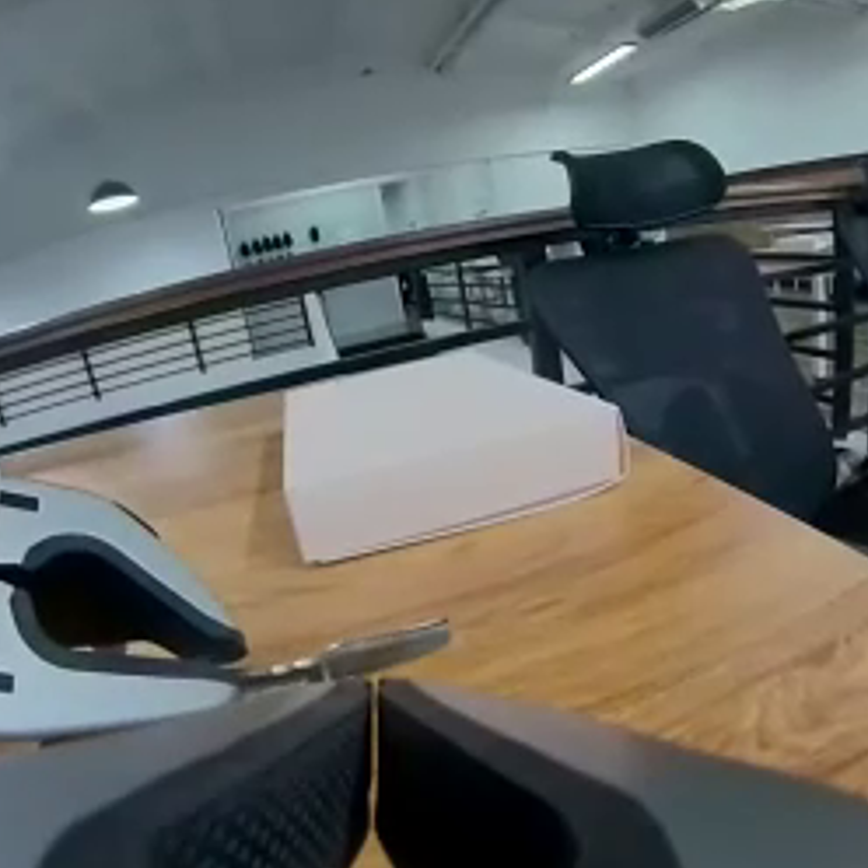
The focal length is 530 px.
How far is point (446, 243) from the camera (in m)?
1.034
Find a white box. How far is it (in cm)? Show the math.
Position in the image: (439, 446)
Endpoints: (285, 481), (605, 406)
Size in pixels = sqrt((605 - 285)**2 + (481 - 406)**2) = 329 px
True size ~ 23.1 cm
Depth = focal length * true size / size in pixels = 530 * 23.1 / 329 = 37.2 cm
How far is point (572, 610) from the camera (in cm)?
26.1
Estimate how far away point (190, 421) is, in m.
0.842
